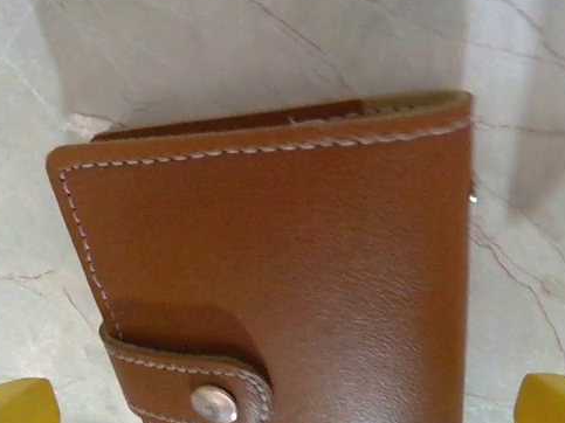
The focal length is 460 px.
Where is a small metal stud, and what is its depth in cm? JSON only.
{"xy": [214, 403], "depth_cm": 9.3}
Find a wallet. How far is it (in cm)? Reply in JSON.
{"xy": [274, 257], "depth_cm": 8.1}
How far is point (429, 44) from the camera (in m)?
0.079
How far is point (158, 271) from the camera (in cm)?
8.8
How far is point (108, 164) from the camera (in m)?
0.081
